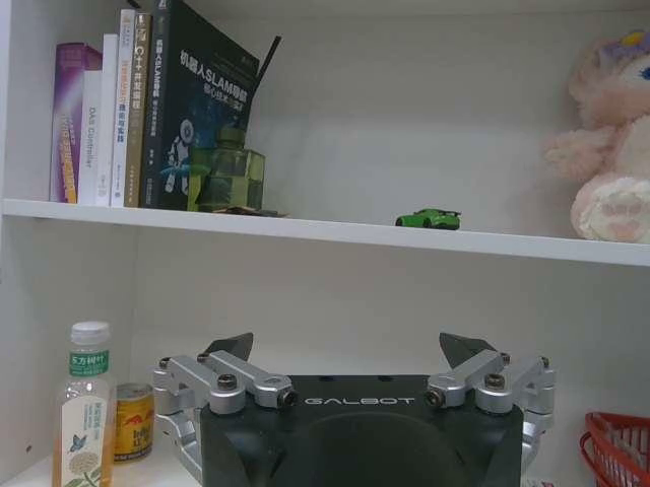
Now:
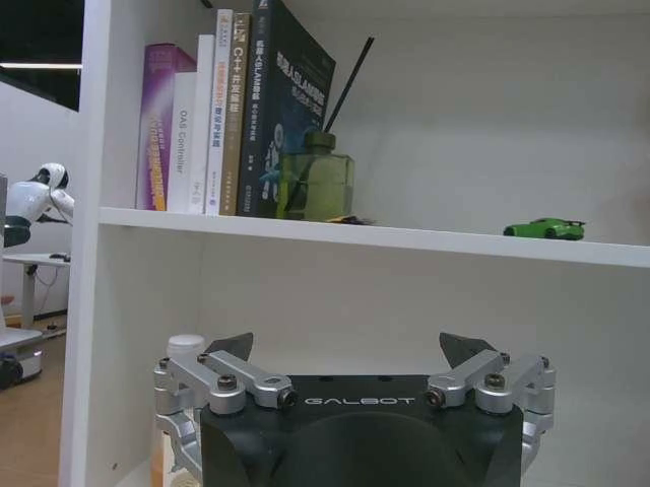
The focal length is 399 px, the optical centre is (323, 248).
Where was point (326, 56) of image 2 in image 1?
[247, 54]
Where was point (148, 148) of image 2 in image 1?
[60, 143]
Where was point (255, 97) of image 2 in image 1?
[155, 94]
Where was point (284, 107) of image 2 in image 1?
[194, 103]
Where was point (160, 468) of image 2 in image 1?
[59, 448]
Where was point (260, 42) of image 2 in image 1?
[160, 41]
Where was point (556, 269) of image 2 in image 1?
[468, 261]
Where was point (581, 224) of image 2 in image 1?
[457, 214]
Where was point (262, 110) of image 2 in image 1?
[162, 106]
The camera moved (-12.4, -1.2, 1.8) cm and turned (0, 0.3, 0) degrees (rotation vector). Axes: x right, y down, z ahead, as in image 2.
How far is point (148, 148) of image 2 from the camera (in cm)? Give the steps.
In image 1: (60, 143)
Lens distortion: small
With the camera's turn undone = (60, 143) rotated by (0, -0.3, 0) degrees = (57, 143)
Disparity in x = 57 − 148 = -91 px
Pixels from centre = 57 − 323 = -266 px
Depth = (focal length × move right − pixels from centre × move ahead) / disparity = (399 × (-12.4) − (-266) × 1.8) / (-91) = (-4947.6 − (-478.8)) / (-91) = -4468.8 / (-91) = 49.1 cm
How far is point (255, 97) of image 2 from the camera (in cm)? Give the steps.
In image 1: (155, 94)
Lens distortion: small
With the camera's turn undone = (155, 94) rotated by (0, -0.3, 0) degrees = (153, 94)
Disparity in x = 153 − 255 = -102 px
Pixels from centre = 153 − 323 = -170 px
Depth = (focal length × move right − pixels from centre × move ahead) / disparity = (399 × (-12.4) − (-170) × 1.8) / (-102) = (-4947.6 − (-306)) / (-102) = -4641.6 / (-102) = 45.5 cm
